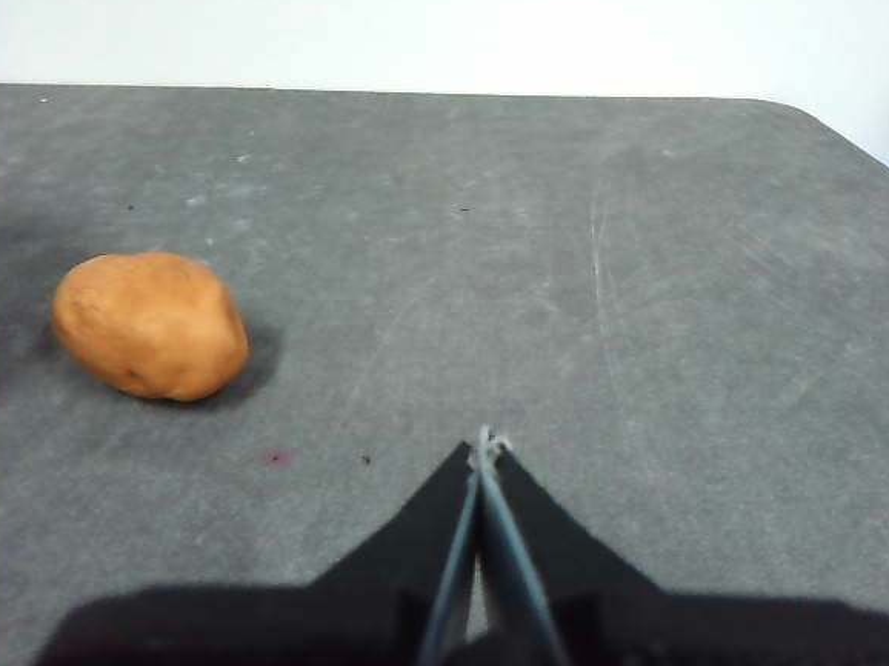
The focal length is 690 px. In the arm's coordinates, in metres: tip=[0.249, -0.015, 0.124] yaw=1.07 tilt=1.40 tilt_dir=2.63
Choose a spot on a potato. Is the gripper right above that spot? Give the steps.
Potato: pixel (149, 326)
Spot straight below the gripper: below the picture
Error right in the picture: about -0.132 m
Error up in the picture: about 0.139 m
Picture right, in the arm's axes = (cos(yaw), sin(yaw)) = (cos(1.07), sin(1.07)) = (0.480, 0.877)
Picture up, in the arm's axes = (-sin(yaw), cos(yaw)) = (-0.877, 0.480)
Move = error right * picture right + error up * picture up = -0.132 * (0.480, 0.877) + 0.139 * (-0.877, 0.480) = (-0.185, -0.049) m
Goal = tip + move = (0.249, -0.015) + (-0.185, -0.049) = (0.064, -0.064) m
Distance to move = sqrt((-0.185)^2 + (-0.049)^2) = 0.191 m
Lined up (within 0.02 m)? 0.191 >= 0.02, so no
